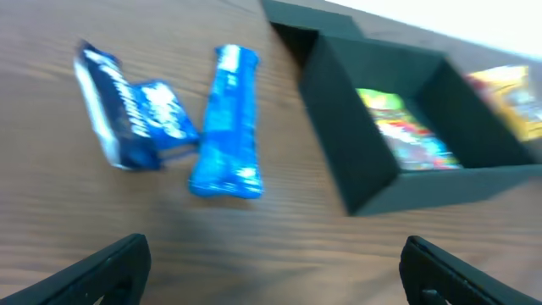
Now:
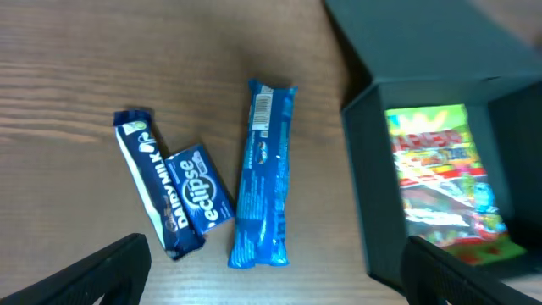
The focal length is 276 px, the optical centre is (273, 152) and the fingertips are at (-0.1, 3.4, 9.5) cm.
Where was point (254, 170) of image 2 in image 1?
[223, 94]
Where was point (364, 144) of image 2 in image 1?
[321, 92]
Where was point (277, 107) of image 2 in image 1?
[243, 56]
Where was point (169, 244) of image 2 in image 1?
[125, 155]
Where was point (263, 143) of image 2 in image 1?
[232, 76]
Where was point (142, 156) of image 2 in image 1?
[100, 72]
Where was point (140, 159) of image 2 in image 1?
[96, 74]
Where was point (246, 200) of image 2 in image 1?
[215, 116]
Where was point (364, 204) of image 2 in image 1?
[330, 146]
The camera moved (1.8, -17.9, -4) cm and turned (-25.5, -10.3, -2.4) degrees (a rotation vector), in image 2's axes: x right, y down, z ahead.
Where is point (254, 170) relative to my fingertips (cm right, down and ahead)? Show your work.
In image 1: (223, 94)
Lens distortion: small
With the camera's turn undone = (223, 94) rotated by (25.5, 10.3, 2.4) degrees = (274, -58)
Parallax in y = -58 − 170 = -228 px
Pixels from centre = -58 − 152 = -210 px
Depth = (focal length × move down − pixels from centre × move ahead) / parallax = (276 × (-17.9) − (-210) × (-4)) / (-228) = (-4940.4 − 840) / (-228) = -5780.4 / (-228) = 25.4 cm
Right of the camera = (x − centre x) × depth / focal length = (254 − 273) × 25.4 / 276 = -1.7 cm
Down from the camera = (y − centre y) × depth / focal length = (170 − 152) × 25.4 / 276 = 1.7 cm
From the fingertips = (right, down, depth) − fingertips = (-1.7, 1.7, 25.4) − (-0.1, 3.4, 9.5) = (-1.6, -1.7, 15.9) cm
If I closed now, would that point be between the fingertips? no
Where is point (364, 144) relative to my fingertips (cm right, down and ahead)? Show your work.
In image 1: (321, 92)
Lens distortion: small
With the camera's turn undone = (321, 92) rotated by (25.5, 10.3, 2.4) degrees = (401, -67)
Parallax in y = -67 − 144 = -211 px
Pixels from centre = -67 − 152 = -219 px
Depth = (focal length × move down − pixels from centre × move ahead) / parallax = (276 × (-17.9) − (-219) × (-4)) / (-211) = (-4940.4 − 876) / (-211) = -5816.4 / (-211) = 27.6 cm
Right of the camera = (x − centre x) × depth / focal length = (364 − 273) × 27.6 / 276 = 9.1 cm
Down from the camera = (y − centre y) × depth / focal length = (144 − 152) × 27.6 / 276 = -0.8 cm
From the fingertips = (right, down, depth) − fingertips = (9.1, -0.8, 27.6) − (-0.1, 3.4, 9.5) = (9.2, -4.2, 18.1) cm
If I closed now, would that point be between the fingertips? no
